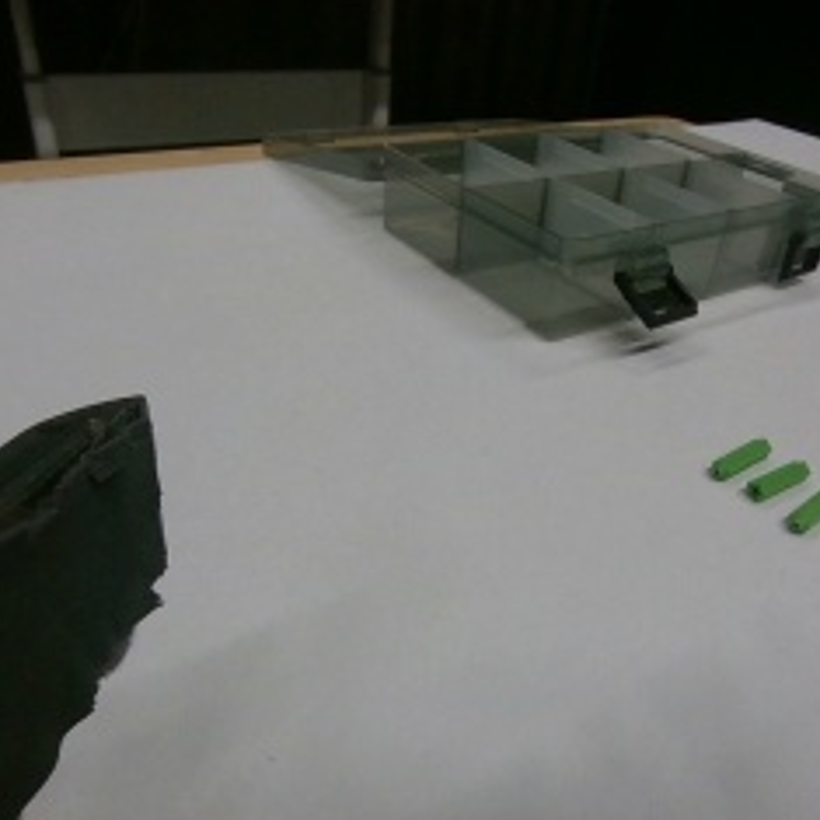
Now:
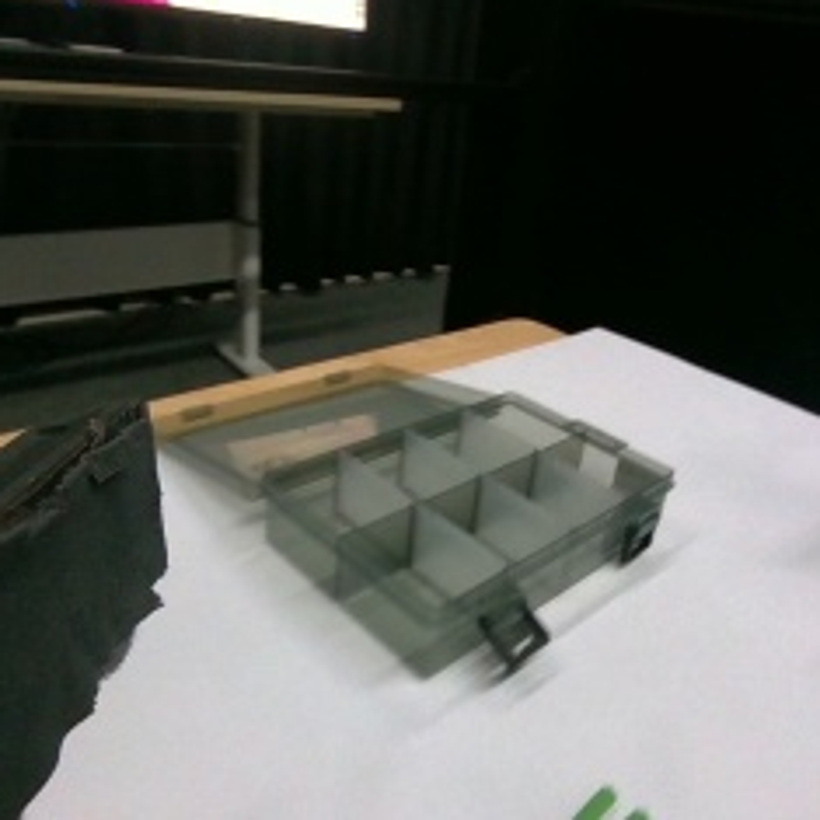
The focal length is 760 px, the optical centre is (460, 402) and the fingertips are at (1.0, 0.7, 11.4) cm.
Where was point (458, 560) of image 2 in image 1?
[597, 219]
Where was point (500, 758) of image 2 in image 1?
[635, 408]
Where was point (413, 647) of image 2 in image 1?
[539, 315]
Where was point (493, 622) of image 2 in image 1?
[632, 280]
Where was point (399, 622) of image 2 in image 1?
[524, 288]
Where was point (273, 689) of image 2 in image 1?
[384, 330]
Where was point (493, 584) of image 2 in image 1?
[637, 235]
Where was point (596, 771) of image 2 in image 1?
[748, 431]
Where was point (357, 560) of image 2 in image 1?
[482, 214]
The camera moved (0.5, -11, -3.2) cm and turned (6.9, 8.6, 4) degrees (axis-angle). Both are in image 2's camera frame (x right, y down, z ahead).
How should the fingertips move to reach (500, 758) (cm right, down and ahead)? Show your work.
In image 1: (635, 408)
Lens distortion: small
Corrected for the turn = (635, 408) rotated by (-6.9, -8.6, -4) degrees = (522, 491)
Shift in y = 491 - 758 = -267 px
Pixels from centre = 491 - 402 = 89 px
Depth = (focal length * move down - pixels from centre * move ahead) / shift = (760 * (-11) - 89 * (-3.2)) / (-267) = (-8360 - (-284.8)) / (-267) = -8075.2 / (-267) = 30.2 cm
Right of the camera = (x - centre x) * depth / focal length = (500 - 460) * 30.2 / 760 = 1.6 cm
Down from the camera = (y - centre y) * depth / focal length = (758 - 402) * 30.2 / 760 = 14.1 cm
From the fingertips = (right, down, depth) - fingertips = (1.6, 14.1, 30.2) - (1.0, 0.7, 11.4) = (0.6, 13.4, 18.8) cm
Between the fingers? no
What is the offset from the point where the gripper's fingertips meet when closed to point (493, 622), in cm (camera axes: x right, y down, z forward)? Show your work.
In image 1: (632, 280)
Lens distortion: small
Corrected for the turn = (632, 280) rotated by (-6.9, -8.6, -4) degrees = (508, 367)
Shift in y = 367 - 622 = -255 px
Pixels from centre = 367 - 402 = -35 px
Depth = (focal length * move down - pixels from centre * move ahead) / shift = (760 * (-11) - (-35) * (-3.2)) / (-255) = (-8360 - 112) / (-255) = -8472 / (-255) = 33.2 cm
Right of the camera = (x - centre x) * depth / focal length = (493 - 460) * 33.2 / 760 = 1.4 cm
Down from the camera = (y - centre y) * depth / focal length = (622 - 402) * 33.2 / 760 = 9.6 cm
From the fingertips = (right, down, depth) - fingertips = (1.4, 9.6, 33.2) - (1.0, 0.7, 11.4) = (0.4, 8.9, 21.8) cm
Between the fingers? no
